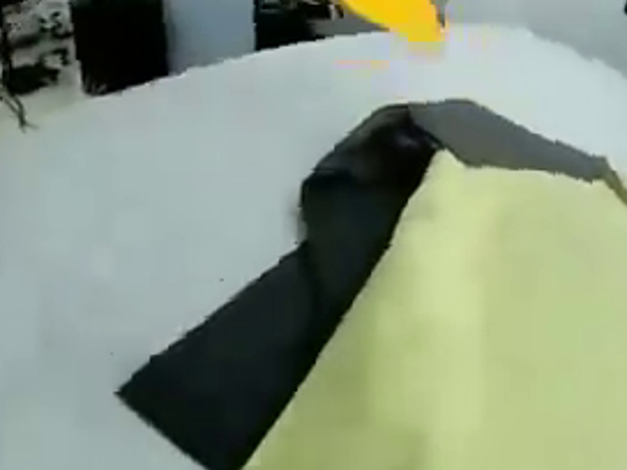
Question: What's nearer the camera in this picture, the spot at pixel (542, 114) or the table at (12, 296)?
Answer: the table at (12, 296)

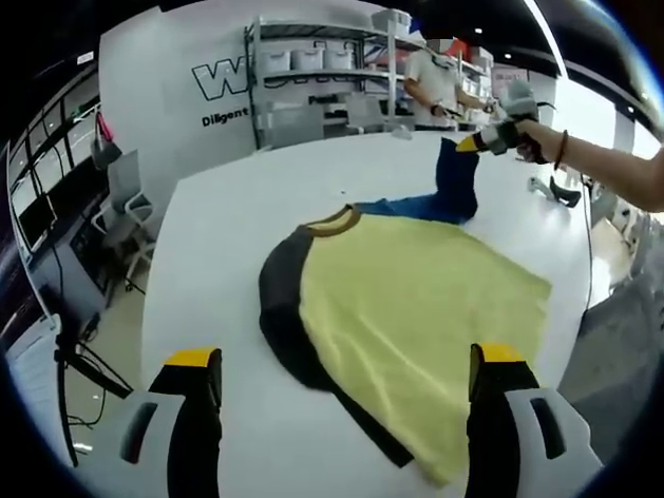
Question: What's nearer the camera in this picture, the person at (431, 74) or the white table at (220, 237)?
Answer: the white table

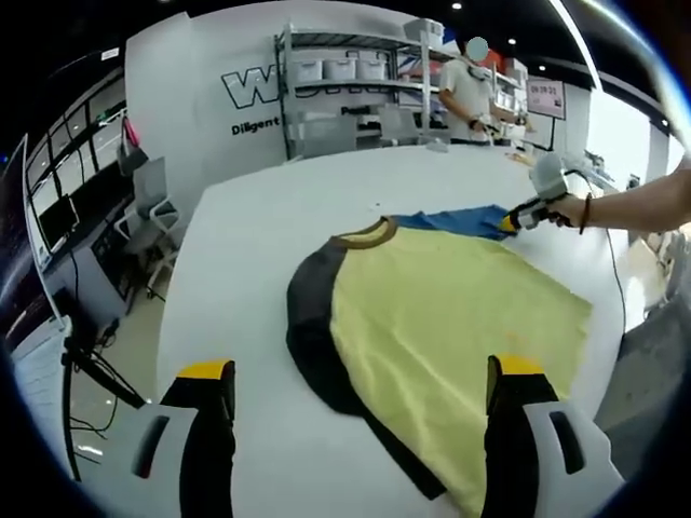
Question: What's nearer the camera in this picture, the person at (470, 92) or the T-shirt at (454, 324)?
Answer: the T-shirt

